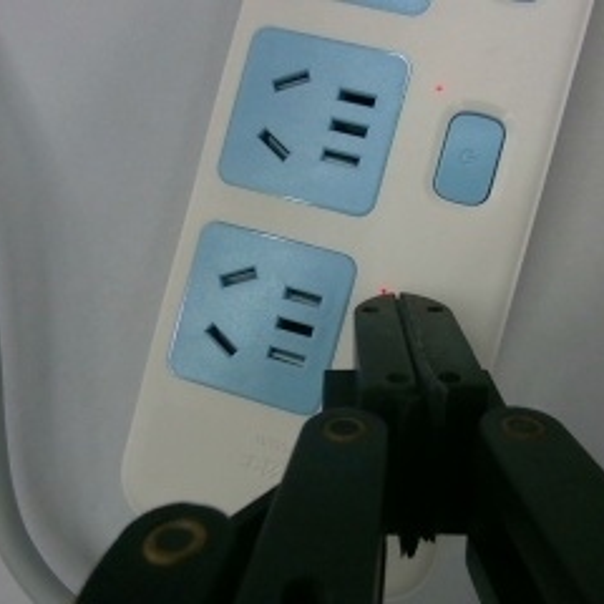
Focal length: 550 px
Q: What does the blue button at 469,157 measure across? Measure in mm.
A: 12 mm or so.
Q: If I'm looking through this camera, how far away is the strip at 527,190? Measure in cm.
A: 11 cm from the camera.
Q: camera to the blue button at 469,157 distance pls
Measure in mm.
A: The depth is 112 mm.
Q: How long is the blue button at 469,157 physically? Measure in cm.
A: About 2 cm, I think.
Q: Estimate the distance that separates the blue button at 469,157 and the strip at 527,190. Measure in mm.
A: 14 mm
